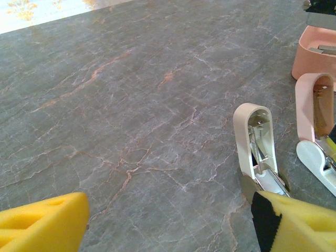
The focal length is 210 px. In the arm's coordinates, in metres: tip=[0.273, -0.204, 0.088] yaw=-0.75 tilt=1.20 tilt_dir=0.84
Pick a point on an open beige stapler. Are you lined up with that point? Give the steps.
Open beige stapler: at (256, 152)
Spot straight below the gripper: (174, 246)
Offset right in the image ~ 0.064 m
Offset up in the image ~ 0.053 m
Image right, in the arm's axes = (cos(yaw), sin(yaw)) = (cos(-0.75), sin(-0.75)) = (0.732, -0.682)
Image up, in the arm's axes = (-sin(yaw), cos(yaw)) = (0.682, 0.732)
Move = offset right * image right + offset up * image up = 0.064 * (0.732, -0.682) + 0.053 * (0.682, 0.732) = (0.083, -0.005) m
New position = tip + move = (0.273, -0.204) + (0.083, -0.005) = (0.356, -0.209) m
Distance to move = sqrt(0.083**2 + (-0.005)**2) = 0.083 m
Lined up (within 0.02 m)? 0.083 >= 0.02, so no
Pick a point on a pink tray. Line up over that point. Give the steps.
Pink tray: at (310, 58)
Spot straight below the gripper: (174, 246)
Offset right in the image ~ 0.156 m
Offset up in the image ~ 0.174 m
Image right, in the arm's axes = (cos(yaw), sin(yaw)) = (cos(-0.75), sin(-0.75)) = (0.732, -0.682)
Image up, in the arm's axes = (-sin(yaw), cos(yaw)) = (0.682, 0.732)
Move = offset right * image right + offset up * image up = 0.156 * (0.732, -0.682) + 0.174 * (0.682, 0.732) = (0.233, 0.021) m
New position = tip + move = (0.273, -0.204) + (0.233, 0.021) = (0.506, -0.183) m
Distance to move = sqrt(0.233**2 + 0.021**2) = 0.234 m
Already lined up (within 0.02 m)? 0.234 >= 0.02, so no
